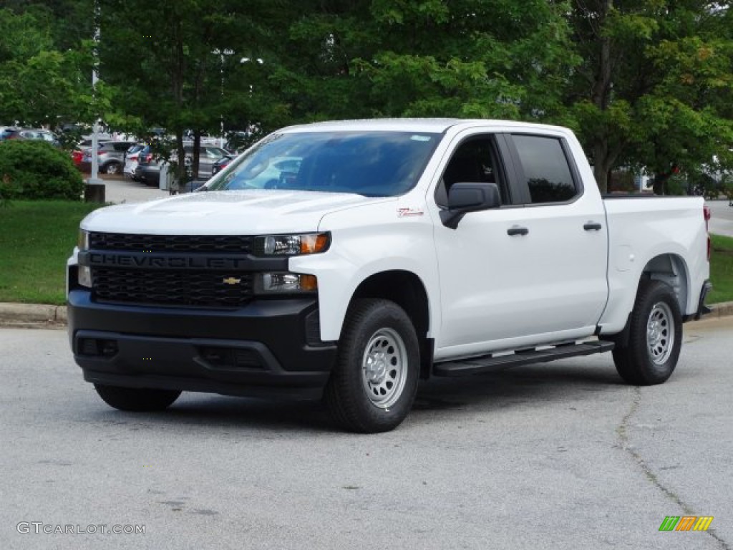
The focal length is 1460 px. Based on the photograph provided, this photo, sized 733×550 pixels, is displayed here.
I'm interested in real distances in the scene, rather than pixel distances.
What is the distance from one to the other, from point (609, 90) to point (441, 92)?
18.0 ft

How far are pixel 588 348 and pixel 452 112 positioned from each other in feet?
27.2

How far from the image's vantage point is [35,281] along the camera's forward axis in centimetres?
1734

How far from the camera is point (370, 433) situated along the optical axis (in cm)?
905

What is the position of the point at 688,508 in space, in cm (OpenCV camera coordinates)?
(157, 114, 714)

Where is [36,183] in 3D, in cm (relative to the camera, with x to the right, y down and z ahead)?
(-770, -213, 3409)

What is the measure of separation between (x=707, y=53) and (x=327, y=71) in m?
5.69

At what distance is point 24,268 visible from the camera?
60.2 ft

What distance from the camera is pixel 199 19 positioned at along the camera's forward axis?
22703 mm

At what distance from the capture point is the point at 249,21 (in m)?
22.5

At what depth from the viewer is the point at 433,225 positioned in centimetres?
946

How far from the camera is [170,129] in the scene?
76.0 feet

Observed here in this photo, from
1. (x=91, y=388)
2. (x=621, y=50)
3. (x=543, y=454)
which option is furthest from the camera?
(x=621, y=50)

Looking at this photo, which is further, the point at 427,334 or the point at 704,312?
the point at 704,312

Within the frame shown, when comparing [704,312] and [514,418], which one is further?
[704,312]

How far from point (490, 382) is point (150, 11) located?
12215mm

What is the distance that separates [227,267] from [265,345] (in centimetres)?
51

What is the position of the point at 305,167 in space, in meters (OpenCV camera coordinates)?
(-0.42, -0.74, 10.10)

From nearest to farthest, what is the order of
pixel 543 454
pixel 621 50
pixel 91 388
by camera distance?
pixel 543 454, pixel 91 388, pixel 621 50

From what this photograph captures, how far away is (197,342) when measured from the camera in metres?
8.66

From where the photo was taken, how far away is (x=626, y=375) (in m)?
11.8

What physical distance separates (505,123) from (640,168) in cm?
1692

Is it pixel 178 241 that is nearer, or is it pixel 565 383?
pixel 178 241
